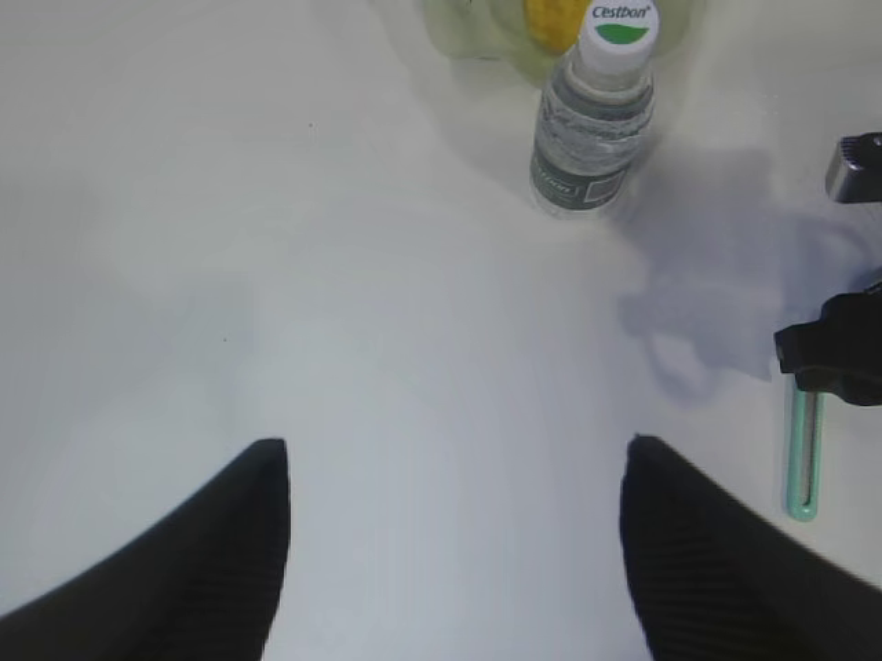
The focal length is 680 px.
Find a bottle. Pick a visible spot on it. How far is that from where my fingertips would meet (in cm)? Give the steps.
Where the fingertips would meet: pixel (455, 487), depth ≈ 12.0 cm
Bottle: pixel (596, 106), depth ≈ 32.6 cm
Forward = object depth - fingertip depth = 32.6 - 12.0 = 20.6 cm
Right of the fingertips ≈ 7.1 cm
Down from the fingertips ≈ -12.9 cm
Total distance = √(forward² + right² + down²) = √(20.6² + 7.1² + (-12.9)²) = 25.3 cm
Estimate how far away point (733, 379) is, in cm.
42.6
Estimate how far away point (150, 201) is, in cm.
48.5
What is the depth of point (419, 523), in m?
0.422
